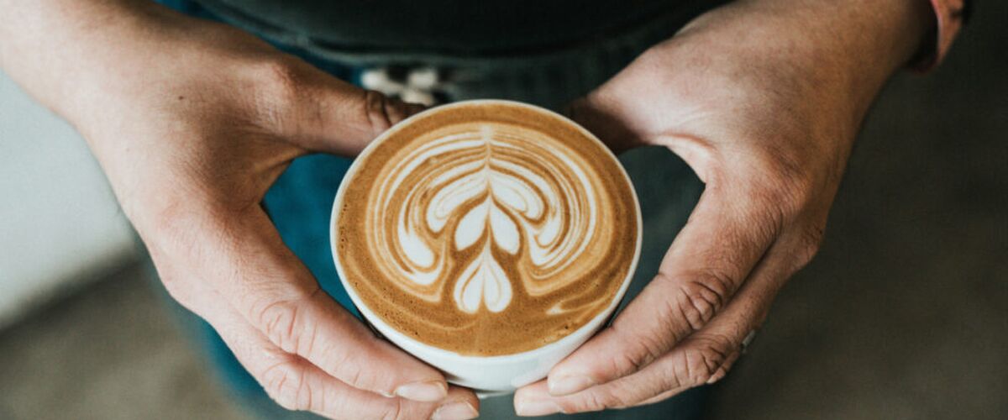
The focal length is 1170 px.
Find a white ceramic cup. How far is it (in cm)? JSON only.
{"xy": [480, 365], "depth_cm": 35.8}
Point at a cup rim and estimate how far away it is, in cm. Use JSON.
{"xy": [449, 353], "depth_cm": 35.4}
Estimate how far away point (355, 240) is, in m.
0.374
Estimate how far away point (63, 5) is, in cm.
42.0
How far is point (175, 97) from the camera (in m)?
0.390
